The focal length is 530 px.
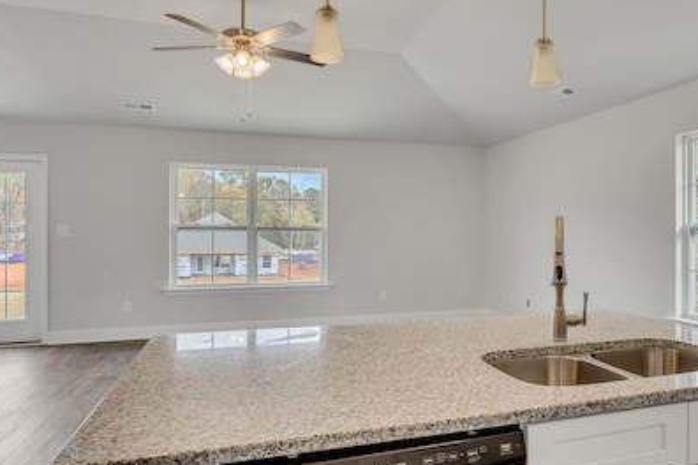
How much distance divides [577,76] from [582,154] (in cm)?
103

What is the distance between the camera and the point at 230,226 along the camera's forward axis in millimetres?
6503

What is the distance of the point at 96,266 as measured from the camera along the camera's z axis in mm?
6224

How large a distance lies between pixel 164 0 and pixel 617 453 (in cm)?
405

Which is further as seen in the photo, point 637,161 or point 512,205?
point 512,205

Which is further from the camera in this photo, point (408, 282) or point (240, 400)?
point (408, 282)

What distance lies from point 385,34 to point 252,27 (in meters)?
1.07

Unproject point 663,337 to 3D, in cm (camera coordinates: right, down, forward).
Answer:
(110, 37, 172)

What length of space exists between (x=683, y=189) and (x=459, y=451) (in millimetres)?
3677

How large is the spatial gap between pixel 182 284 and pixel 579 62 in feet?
15.8

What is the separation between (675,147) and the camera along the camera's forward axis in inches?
150

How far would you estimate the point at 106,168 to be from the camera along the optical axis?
6239 millimetres

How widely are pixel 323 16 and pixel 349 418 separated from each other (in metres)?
1.27

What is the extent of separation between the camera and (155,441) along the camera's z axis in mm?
1041

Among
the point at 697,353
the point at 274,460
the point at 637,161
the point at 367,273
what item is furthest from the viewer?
the point at 367,273

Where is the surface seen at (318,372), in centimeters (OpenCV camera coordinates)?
(-8, 38, 148)

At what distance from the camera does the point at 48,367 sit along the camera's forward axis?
5.23 metres

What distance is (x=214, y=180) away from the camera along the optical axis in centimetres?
648

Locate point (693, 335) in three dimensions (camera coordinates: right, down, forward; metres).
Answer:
(1.22, 0.37, 1.73)

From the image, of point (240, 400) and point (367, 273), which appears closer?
point (240, 400)

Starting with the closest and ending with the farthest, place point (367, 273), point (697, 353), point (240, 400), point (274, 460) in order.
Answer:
1. point (274, 460)
2. point (240, 400)
3. point (697, 353)
4. point (367, 273)

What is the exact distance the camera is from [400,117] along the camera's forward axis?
20.0ft

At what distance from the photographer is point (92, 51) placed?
4.85 m
